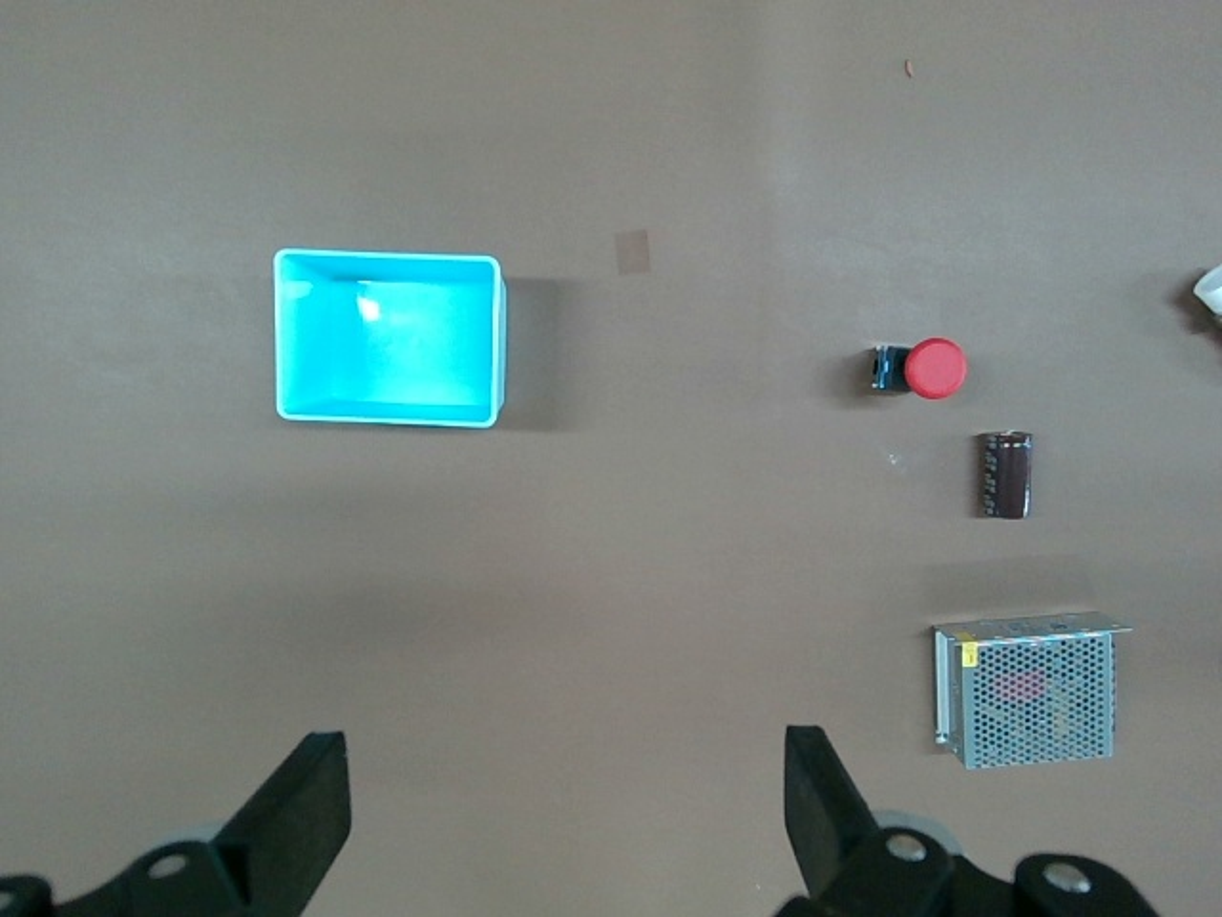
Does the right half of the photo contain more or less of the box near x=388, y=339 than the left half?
less
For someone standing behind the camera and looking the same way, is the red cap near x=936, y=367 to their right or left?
right
